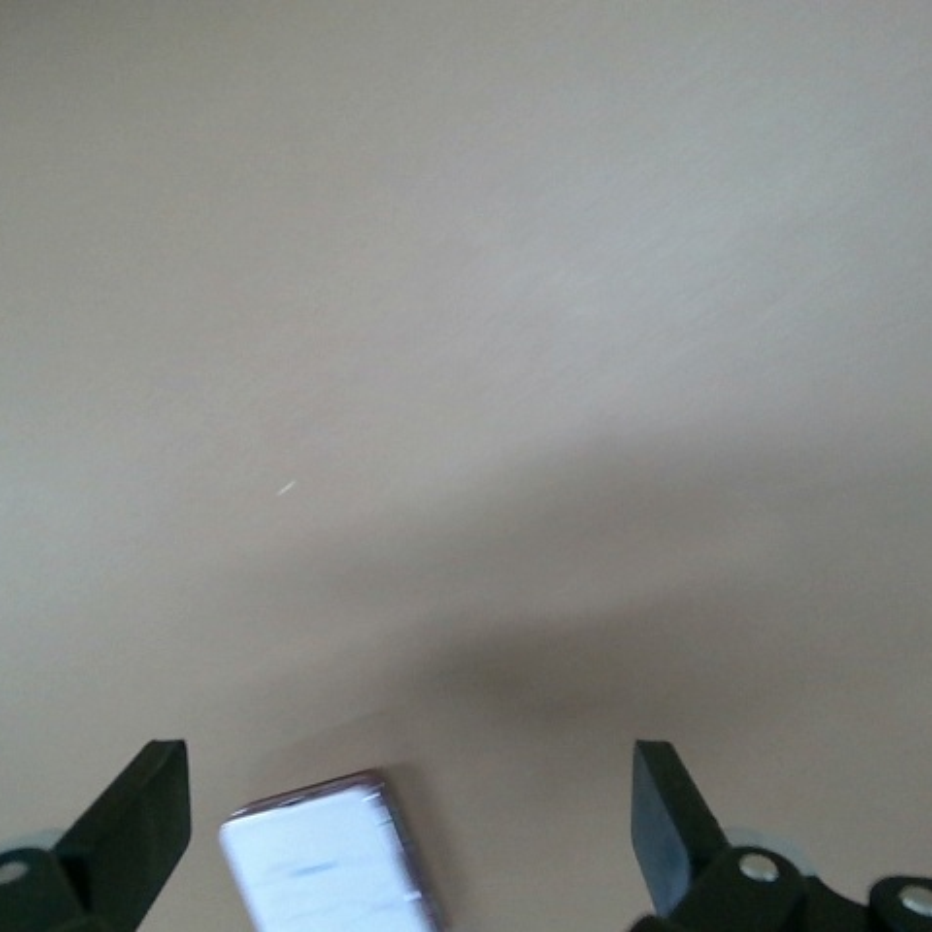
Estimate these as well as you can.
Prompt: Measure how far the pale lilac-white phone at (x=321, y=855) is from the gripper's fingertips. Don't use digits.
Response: one hundred eighty-one millimetres

